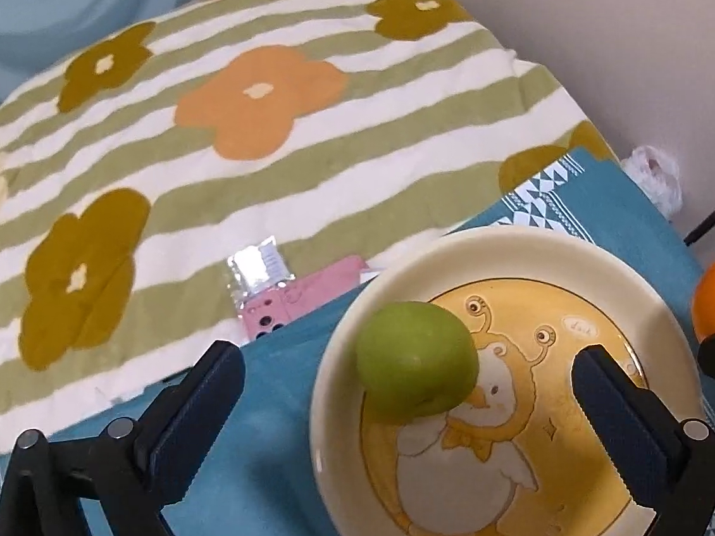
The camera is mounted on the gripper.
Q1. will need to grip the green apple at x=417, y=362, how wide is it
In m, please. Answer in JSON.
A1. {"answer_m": 0.049}

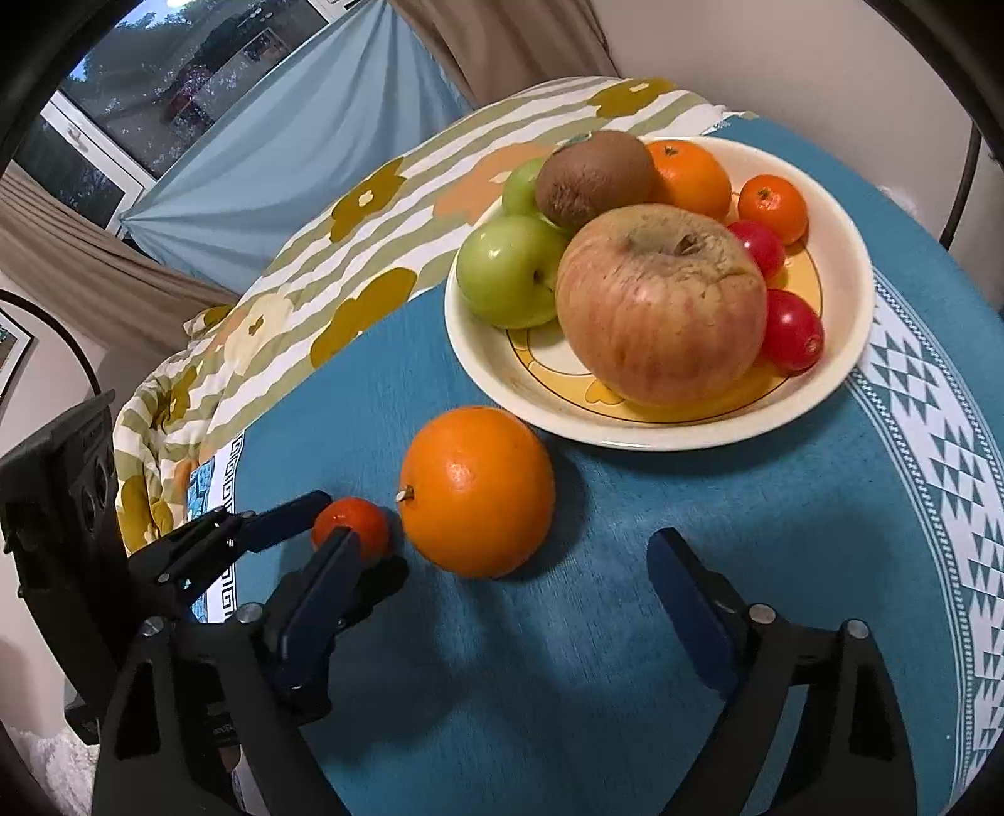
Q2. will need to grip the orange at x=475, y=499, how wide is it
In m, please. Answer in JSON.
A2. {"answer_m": 0.052}

